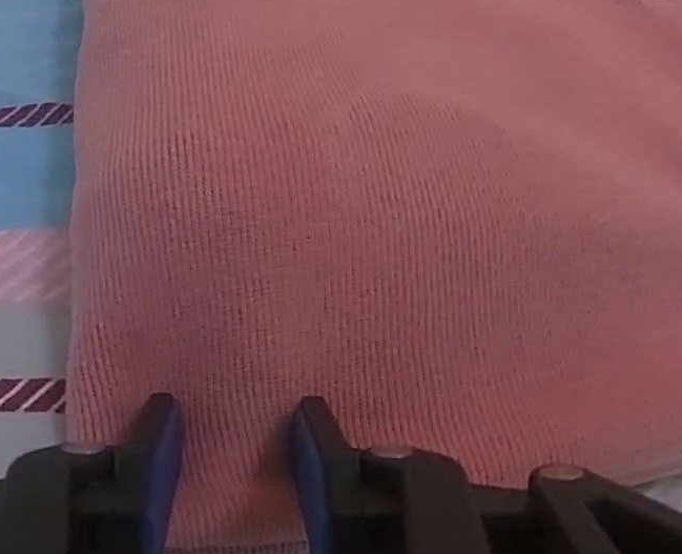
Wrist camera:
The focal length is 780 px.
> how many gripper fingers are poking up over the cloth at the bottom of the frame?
Two
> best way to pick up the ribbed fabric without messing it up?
Pinch an edge gently and lift slowly, so the knit doesn't stretch
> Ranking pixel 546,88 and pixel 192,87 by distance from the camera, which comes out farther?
Pixel 546,88.
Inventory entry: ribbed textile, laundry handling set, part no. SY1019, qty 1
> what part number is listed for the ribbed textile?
The part number listed is SY1019.
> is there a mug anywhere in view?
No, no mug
